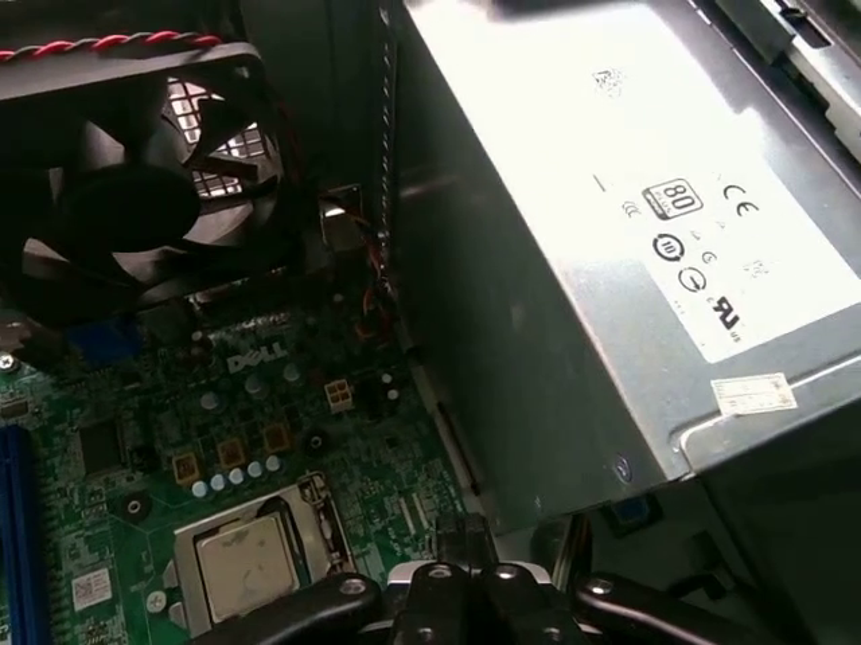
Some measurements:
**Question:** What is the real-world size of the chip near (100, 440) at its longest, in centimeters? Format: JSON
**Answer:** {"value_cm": 2.1}

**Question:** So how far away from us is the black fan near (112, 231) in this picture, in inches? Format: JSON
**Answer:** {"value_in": 6.1}

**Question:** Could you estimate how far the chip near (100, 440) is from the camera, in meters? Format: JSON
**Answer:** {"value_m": 0.218}

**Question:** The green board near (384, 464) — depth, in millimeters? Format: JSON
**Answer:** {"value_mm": 226}

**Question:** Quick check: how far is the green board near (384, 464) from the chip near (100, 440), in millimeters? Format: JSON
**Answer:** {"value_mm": 118}

